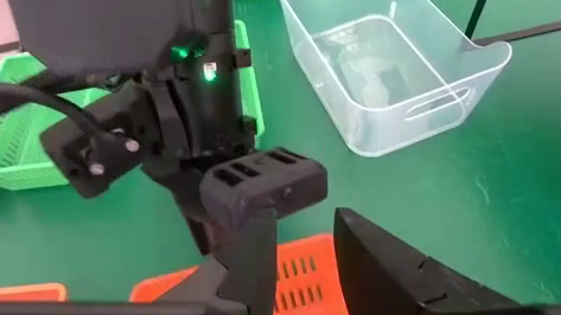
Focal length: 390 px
<question>Could you estimate how far point (x=303, y=201) is from the camera?</question>
<answer>0.170 m</answer>
<question>Which is at a greater distance from the camera, point (x=119, y=267) or point (x=534, y=37)?</question>
<answer>point (x=534, y=37)</answer>
<question>Which object has the greater depth, point (x=42, y=226) or point (x=526, y=29)?</question>
<answer>point (x=526, y=29)</answer>
<question>Please compare point (x=427, y=83) and point (x=102, y=167) and say which is nearer to the camera.</question>
<answer>point (x=102, y=167)</answer>
